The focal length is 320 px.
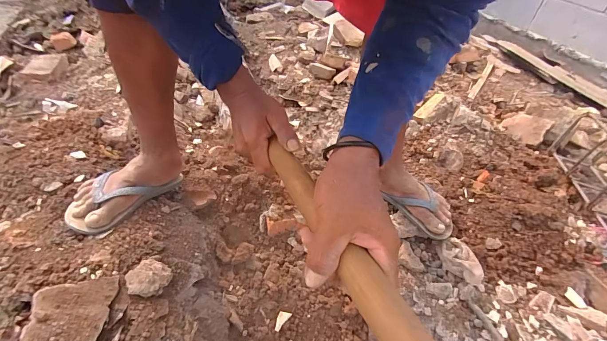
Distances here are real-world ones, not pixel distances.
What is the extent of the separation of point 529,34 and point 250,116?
241.4 cm

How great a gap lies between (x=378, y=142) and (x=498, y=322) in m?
0.603

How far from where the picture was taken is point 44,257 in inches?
22.30

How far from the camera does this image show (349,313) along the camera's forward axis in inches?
29.94

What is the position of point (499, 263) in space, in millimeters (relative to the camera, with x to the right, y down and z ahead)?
(468, 222, 741)

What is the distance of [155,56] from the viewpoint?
0.608 metres

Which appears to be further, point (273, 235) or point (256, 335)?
point (273, 235)

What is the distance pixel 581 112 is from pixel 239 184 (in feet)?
5.042

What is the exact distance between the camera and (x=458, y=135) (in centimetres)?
101.2

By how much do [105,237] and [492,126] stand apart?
1119mm

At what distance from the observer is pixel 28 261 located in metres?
0.549

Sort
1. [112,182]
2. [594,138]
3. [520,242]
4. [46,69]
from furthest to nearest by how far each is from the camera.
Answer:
[46,69]
[594,138]
[520,242]
[112,182]

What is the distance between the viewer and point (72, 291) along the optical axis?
513mm

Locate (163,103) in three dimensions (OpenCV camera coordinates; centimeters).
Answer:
(-28.7, -13.9, 66.0)

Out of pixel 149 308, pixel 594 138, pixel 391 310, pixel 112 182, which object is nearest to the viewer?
pixel 391 310

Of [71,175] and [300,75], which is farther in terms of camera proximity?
[300,75]

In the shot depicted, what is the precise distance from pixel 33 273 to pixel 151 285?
0.176 meters

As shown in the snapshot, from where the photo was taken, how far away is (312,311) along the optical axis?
2.454 feet

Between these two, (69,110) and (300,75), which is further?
(300,75)

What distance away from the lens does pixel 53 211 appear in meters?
0.644

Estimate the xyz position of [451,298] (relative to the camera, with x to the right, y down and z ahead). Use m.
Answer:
(0.321, 0.278, 0.676)

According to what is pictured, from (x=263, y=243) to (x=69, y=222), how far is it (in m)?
0.417

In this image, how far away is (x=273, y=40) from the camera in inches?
67.55
